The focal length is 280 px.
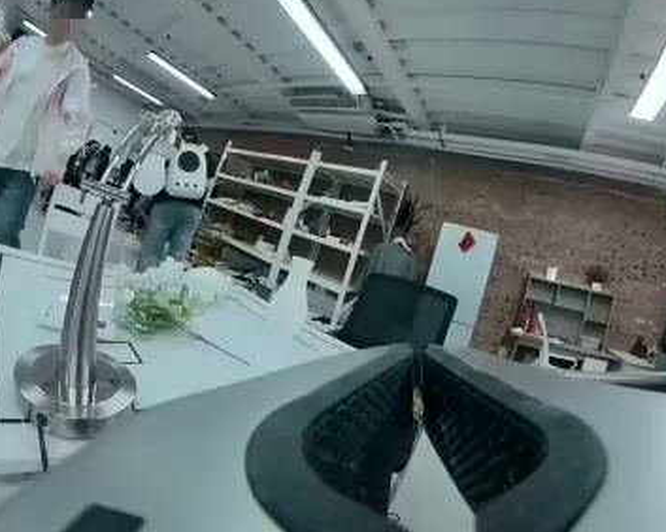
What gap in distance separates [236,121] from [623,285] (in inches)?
250.21

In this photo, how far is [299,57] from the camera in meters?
2.831

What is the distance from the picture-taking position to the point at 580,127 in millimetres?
1881

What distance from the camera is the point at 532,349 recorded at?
7.419 feet

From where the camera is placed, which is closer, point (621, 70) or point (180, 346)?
point (180, 346)

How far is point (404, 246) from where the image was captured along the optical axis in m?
2.731

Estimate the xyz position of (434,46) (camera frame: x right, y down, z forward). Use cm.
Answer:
(76.5, -183.5, 182.0)

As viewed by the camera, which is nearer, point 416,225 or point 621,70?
point 621,70

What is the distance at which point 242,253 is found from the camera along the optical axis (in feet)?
14.570

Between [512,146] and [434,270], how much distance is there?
57.63 inches

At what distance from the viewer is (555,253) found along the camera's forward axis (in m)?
2.272

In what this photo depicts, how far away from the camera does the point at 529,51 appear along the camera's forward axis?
1.386 metres

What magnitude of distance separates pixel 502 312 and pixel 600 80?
2.339 meters

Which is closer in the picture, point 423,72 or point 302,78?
point 423,72

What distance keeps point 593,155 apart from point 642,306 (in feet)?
5.210

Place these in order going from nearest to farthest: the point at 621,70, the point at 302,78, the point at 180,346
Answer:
1. the point at 180,346
2. the point at 621,70
3. the point at 302,78

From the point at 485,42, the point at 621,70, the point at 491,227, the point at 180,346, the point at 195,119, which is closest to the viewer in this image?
the point at 180,346

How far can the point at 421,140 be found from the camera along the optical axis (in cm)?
291.7

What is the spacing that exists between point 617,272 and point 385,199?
268.5 centimetres

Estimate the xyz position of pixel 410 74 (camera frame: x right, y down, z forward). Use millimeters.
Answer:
(695, -1920, 2371)

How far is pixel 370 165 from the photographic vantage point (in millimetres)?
3568

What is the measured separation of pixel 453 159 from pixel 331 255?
6.306 ft

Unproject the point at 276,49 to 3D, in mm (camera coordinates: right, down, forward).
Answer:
(-817, -2455, 2833)
